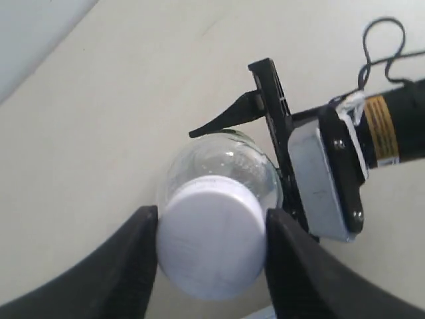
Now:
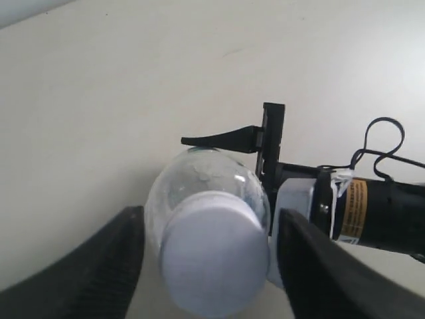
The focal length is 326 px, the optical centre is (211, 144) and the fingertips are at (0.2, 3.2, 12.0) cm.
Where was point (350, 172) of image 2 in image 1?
[360, 94]
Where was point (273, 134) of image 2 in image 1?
[269, 91]
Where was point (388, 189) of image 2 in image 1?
[410, 93]
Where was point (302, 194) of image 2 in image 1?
[310, 139]
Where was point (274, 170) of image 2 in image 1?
[284, 125]
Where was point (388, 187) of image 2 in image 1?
[409, 90]
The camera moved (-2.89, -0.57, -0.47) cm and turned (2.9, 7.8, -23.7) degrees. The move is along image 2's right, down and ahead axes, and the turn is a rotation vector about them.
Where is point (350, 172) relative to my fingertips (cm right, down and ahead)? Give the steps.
In image 1: (360, 94)
Lens distortion: small
Corrected for the turn = (360, 94) rotated by (-2.9, -7.8, 23.7) degrees = (314, 164)
Disparity in x = 314 − 350 = -36 px
Pixels from centre = 314 − 211 = 103 px
Depth = (focal length × move right − pixels from centre × move ahead) / disparity = (326 × (-2.89) − 103 × (-0.47)) / (-36) = (-942.14 − (-48.41)) / (-36) = -893.73 / (-36) = 24.8 cm
Right of the camera = (x − centre x) × depth / focal length = (350 − 211) × 24.8 / 326 = 10.6 cm
Down from the camera = (y − centre y) × depth / focal length = (172 − 144) × 24.8 / 326 = 2.1 cm
From the fingertips = (right, down, depth) − fingertips = (10.6, 2.1, 24.8) − (0.2, 3.2, 12.0) = (10.4, -1.1, 12.8) cm
Would the fingertips close on that exact spot? no
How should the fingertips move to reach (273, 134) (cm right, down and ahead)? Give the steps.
In image 1: (269, 91)
Lens distortion: small
Corrected for the turn = (269, 91) rotated by (-2.9, -7.8, 23.7) degrees = (238, 126)
Disparity in x = 238 − 273 = -35 px
Pixels from centre = 238 − 211 = 27 px
Depth = (focal length × move right − pixels from centre × move ahead) / disparity = (326 × (-2.89) − 27 × (-0.47)) / (-35) = (-942.14 − (-12.69)) / (-35) = -929.45 / (-35) = 26.6 cm
Right of the camera = (x − centre x) × depth / focal length = (273 − 211) × 26.6 / 326 = 5.1 cm
Down from the camera = (y − centre y) × depth / focal length = (134 − 144) × 26.6 / 326 = -0.8 cm
From the fingertips = (right, down, depth) − fingertips = (5.1, -0.8, 26.6) − (0.2, 3.2, 12.0) = (4.9, -4.0, 14.6) cm
Would the fingertips close on that exact spot? no
